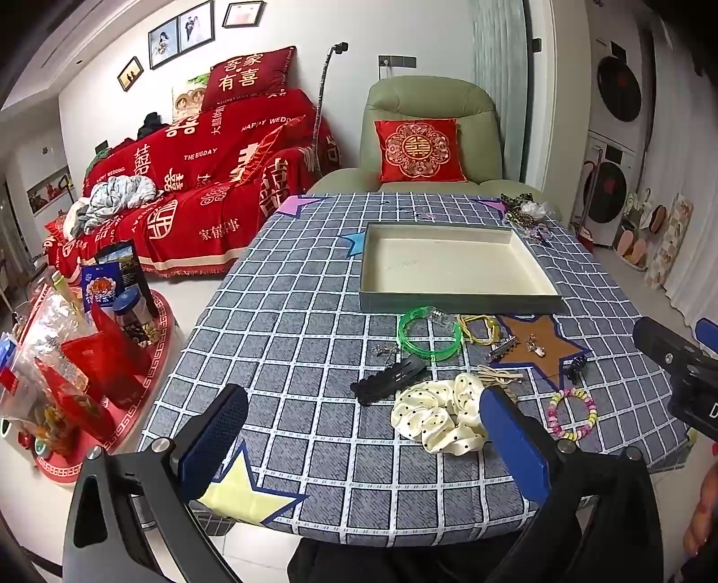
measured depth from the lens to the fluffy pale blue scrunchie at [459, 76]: not visible
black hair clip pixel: [388, 381]
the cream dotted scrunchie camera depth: 203 mm
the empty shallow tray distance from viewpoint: 332 mm
